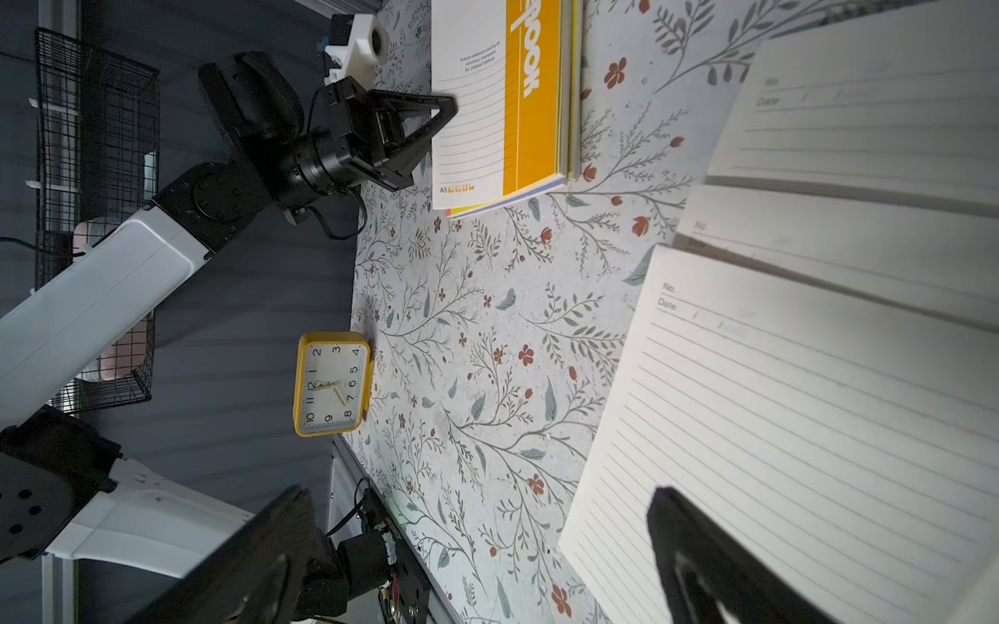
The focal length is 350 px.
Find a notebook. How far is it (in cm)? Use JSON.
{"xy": [504, 48], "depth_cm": 28.6}
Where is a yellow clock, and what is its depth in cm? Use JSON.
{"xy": [334, 373], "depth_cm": 53.7}
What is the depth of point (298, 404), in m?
0.519
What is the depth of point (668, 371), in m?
0.204
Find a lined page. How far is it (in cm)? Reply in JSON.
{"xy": [806, 404], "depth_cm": 15.7}
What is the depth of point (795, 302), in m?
0.161
